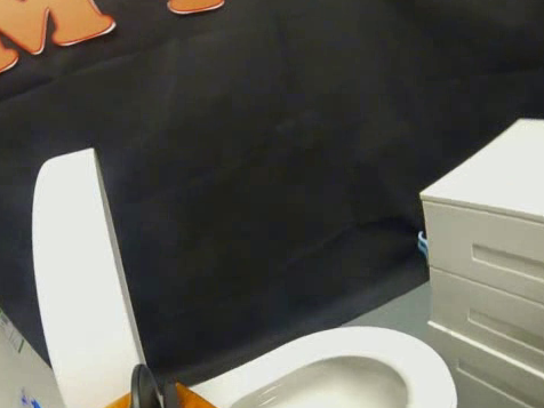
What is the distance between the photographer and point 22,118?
2.501ft

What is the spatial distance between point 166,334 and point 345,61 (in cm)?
122.9

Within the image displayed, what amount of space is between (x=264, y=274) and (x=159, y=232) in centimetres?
40.1

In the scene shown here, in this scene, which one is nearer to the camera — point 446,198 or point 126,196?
point 446,198

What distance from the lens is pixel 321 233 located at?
4.208 feet

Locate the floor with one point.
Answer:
[405, 312]

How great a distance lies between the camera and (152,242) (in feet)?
3.278

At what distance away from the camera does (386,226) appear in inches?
56.73

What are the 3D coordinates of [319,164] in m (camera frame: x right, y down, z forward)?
(0.162, -0.150, 1.212)

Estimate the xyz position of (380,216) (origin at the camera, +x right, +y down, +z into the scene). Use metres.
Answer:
(0.430, 0.046, 1.400)

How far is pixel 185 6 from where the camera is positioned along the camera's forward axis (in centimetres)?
91.8

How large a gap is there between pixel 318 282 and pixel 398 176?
0.567m

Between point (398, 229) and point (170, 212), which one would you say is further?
point (398, 229)

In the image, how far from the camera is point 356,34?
1200 millimetres

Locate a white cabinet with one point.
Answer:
[535,277]

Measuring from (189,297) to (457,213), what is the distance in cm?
85.3

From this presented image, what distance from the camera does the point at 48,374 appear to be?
1.548ft

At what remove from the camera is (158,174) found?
968 millimetres

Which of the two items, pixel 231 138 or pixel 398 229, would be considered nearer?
pixel 231 138
